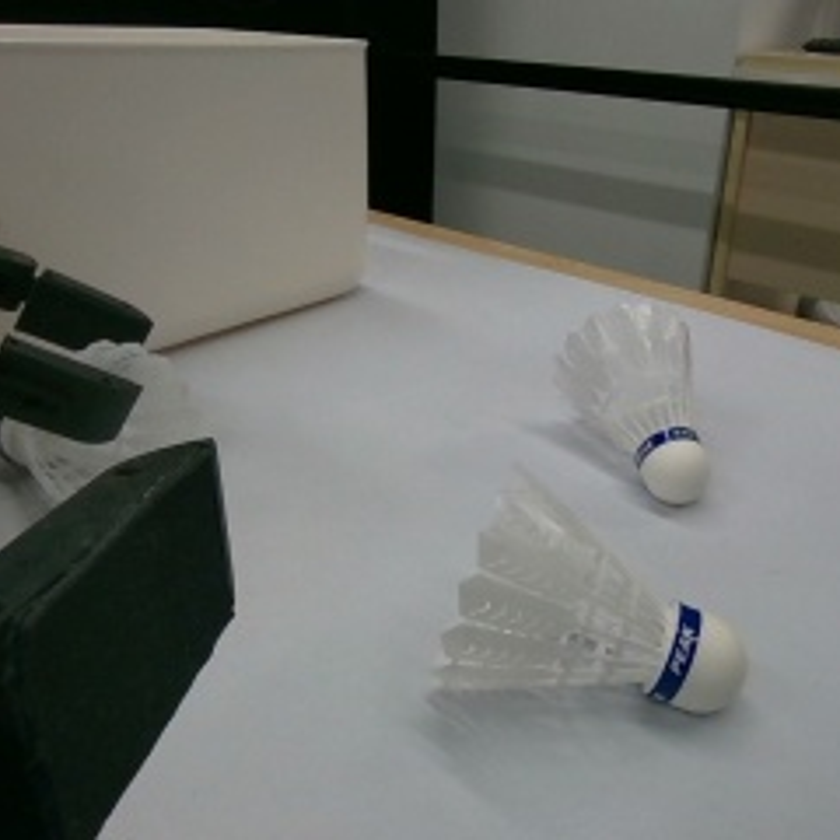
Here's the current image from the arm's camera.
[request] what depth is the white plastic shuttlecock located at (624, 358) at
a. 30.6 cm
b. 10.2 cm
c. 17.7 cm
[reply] a. 30.6 cm
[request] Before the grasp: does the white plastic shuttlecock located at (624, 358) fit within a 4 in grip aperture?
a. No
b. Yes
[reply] b. Yes
